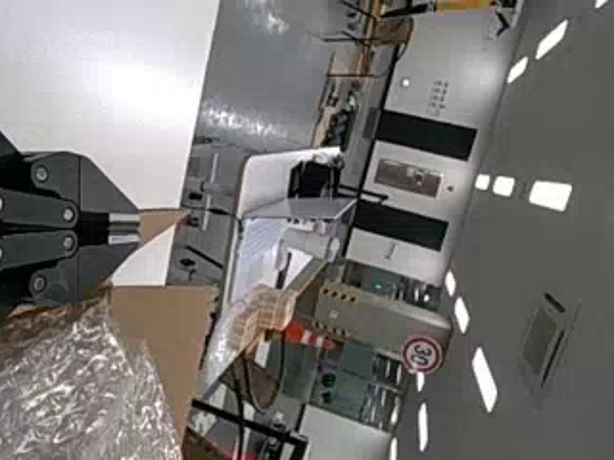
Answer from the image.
How far away does point <290, 92> sit from the point where this was shot?
A) 1.7 meters B) 3.5 meters C) 0.9 meters
B
Point <501, 234> vs point <315, 416>: is the first one nearer the camera?
A) Yes B) No
A
What depth would a depth sensor at the camera report for point <555, 386>?
A) 3.5 meters B) 1.4 meters C) 5.5 meters D) 2.2 meters
A
Estimate the distance from the camera to point <267, 66>.
A) 6.1 meters B) 3.0 meters C) 1.5 meters D) 12.4 meters
B
From this vantage point, how far off is point <405, 307>?
A) 16.7 meters B) 3.8 meters C) 7.9 meters D) 1.8 meters
C
What depth would a depth sensor at the camera report for point <601, 223>?
A) 7.7 meters B) 5.1 meters C) 2.3 meters D) 3.4 meters
D
